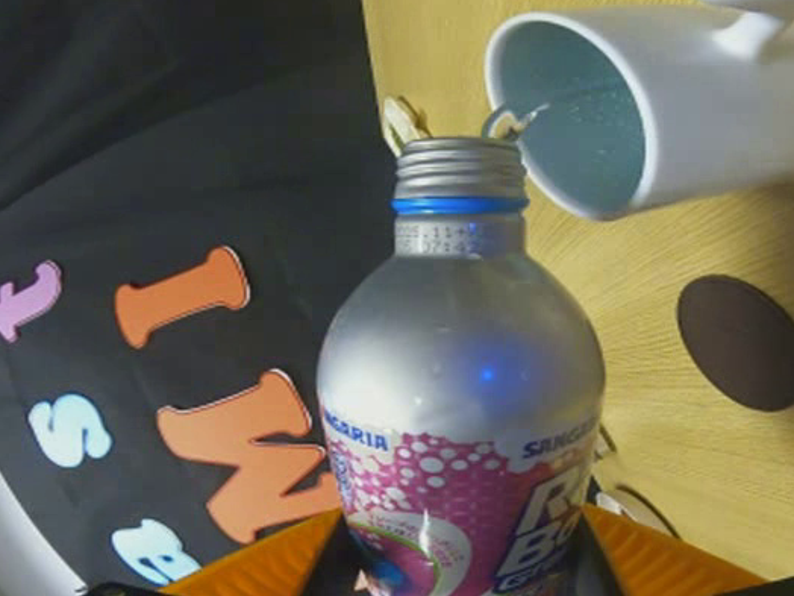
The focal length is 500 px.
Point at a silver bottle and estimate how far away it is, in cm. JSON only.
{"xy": [464, 378], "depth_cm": 8.5}
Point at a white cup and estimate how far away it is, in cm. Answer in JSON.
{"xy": [706, 102], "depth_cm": 7.9}
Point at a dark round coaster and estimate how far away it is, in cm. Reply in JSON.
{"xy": [746, 348], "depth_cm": 18.2}
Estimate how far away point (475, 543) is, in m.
0.098
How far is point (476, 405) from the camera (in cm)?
8.5
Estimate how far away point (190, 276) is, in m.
0.629
